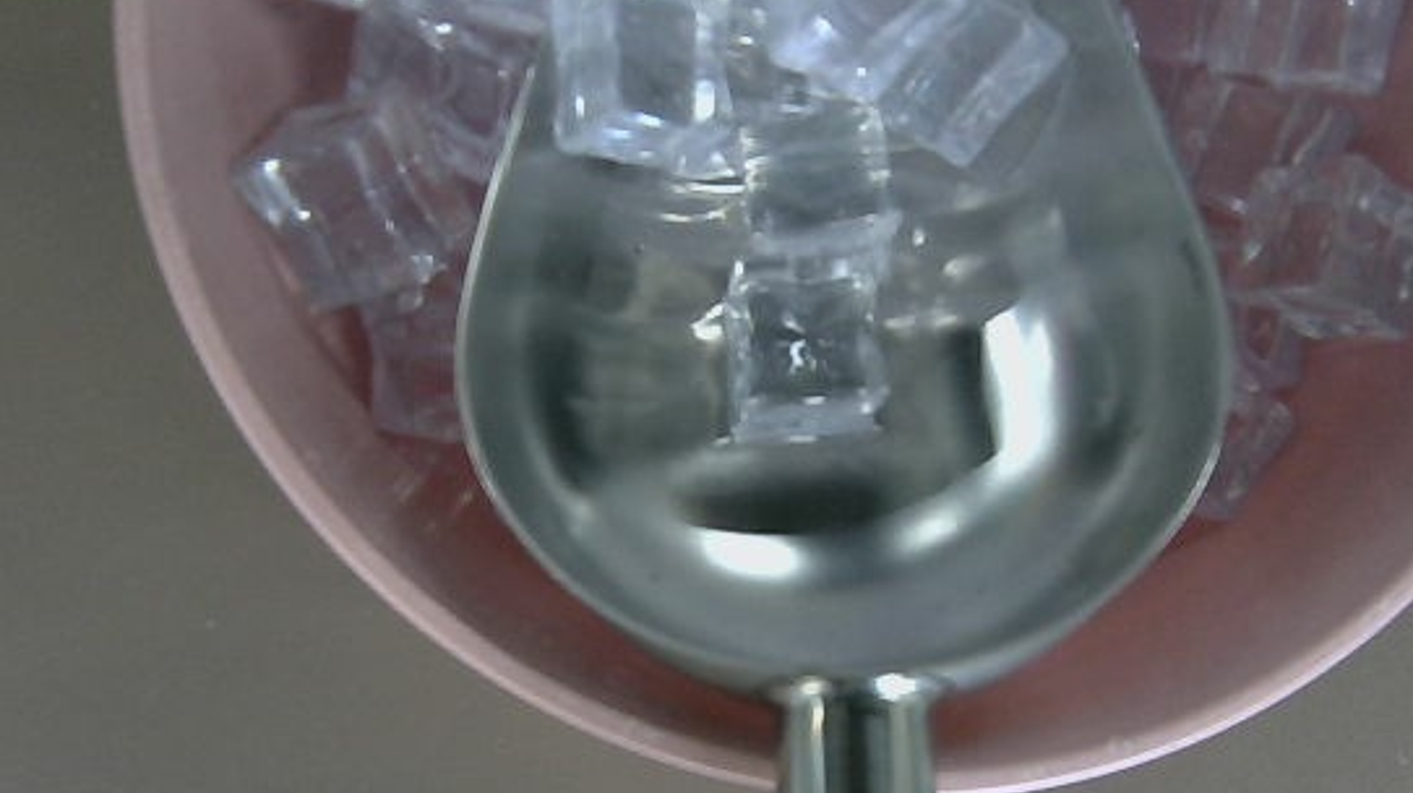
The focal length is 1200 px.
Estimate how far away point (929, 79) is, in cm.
18.2
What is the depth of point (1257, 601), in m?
0.173
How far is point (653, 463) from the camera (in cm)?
16.7
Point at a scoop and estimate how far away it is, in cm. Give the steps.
Location: (848, 580)
Opposite edges: (642, 643), (1222, 414)
Size in the image = √((1222 − 642)² + (643 − 414)²) = 624 px
Real size ≈ 8.4 cm
Depth = focal length × real size / size in the image = 1200 × 8.4 / 624 = 16.2 cm
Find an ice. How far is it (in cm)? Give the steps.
Location: (350, 186)
Opposite edges: (305, 110), (416, 286)
Size in the image = √((416 − 305)² + (286 − 110)²) = 208 px
Real size ≈ 3.1 cm
Depth = focal length × real size / size in the image = 1200 × 3.1 / 208 = 17.9 cm
